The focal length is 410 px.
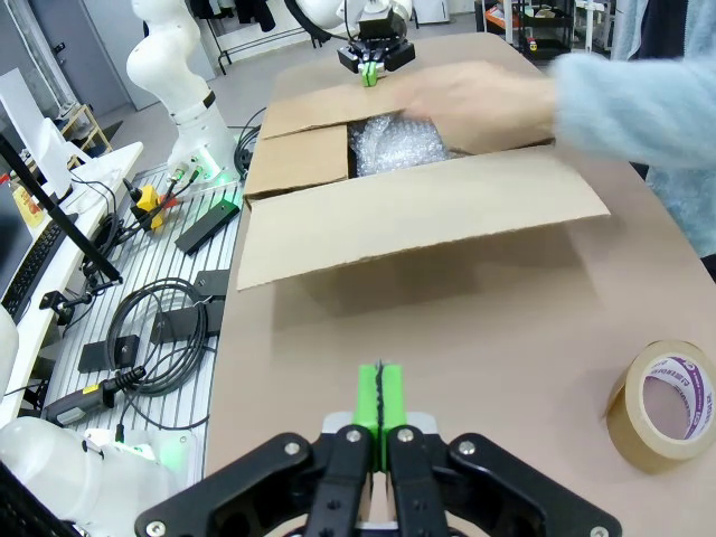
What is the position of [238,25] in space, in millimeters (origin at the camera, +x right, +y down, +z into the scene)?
(-1255, -2638, 3446)

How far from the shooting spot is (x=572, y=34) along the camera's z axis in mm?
2343

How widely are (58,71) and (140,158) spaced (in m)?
2.161

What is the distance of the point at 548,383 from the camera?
13.15 inches

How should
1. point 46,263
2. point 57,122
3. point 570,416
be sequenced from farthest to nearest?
point 57,122, point 46,263, point 570,416

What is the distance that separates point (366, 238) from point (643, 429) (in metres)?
0.288

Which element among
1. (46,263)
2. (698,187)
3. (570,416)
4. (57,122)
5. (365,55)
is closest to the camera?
(570,416)

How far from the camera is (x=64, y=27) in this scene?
9.768ft

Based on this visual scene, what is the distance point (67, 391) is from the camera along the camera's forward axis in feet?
2.025

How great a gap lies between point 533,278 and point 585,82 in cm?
21.4

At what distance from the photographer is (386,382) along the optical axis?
0.133 meters

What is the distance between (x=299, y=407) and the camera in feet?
1.220

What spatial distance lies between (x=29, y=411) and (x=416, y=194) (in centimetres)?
86.2

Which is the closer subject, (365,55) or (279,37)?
(365,55)

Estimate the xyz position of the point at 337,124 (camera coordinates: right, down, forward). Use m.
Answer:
(-0.029, -0.200, 0.495)

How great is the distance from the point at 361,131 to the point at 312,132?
64 millimetres

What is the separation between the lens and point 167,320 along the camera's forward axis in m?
0.661

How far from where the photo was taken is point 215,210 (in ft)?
2.718

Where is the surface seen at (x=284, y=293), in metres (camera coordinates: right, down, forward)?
(-0.088, 0.018, 0.465)

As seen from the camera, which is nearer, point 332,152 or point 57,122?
point 332,152

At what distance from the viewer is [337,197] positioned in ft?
1.307

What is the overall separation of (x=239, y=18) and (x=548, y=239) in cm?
410.3
